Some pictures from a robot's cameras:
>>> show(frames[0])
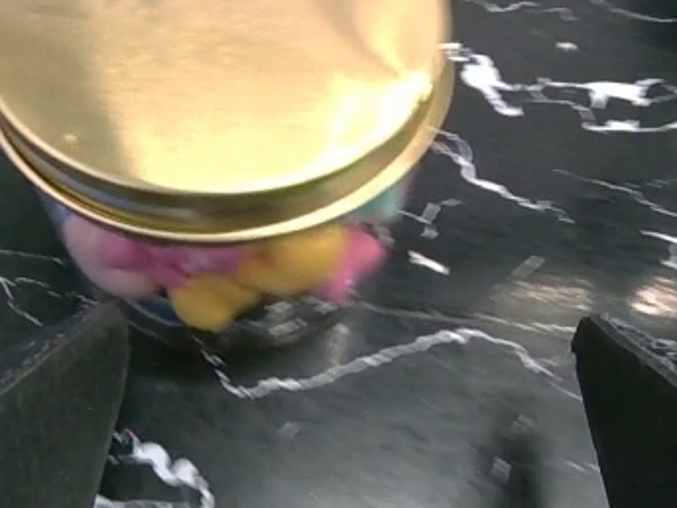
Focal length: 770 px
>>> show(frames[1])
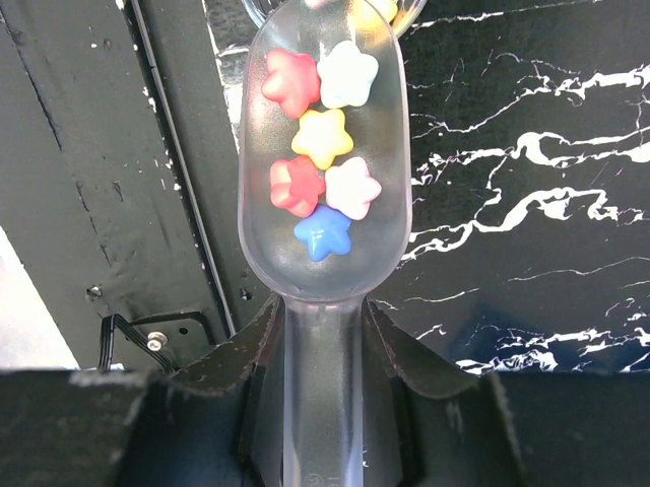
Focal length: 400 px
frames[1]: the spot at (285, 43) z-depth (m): 0.133
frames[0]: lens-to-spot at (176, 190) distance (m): 0.114
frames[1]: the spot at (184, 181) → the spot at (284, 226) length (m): 0.143
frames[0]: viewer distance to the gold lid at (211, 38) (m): 0.127
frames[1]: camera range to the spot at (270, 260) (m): 0.135
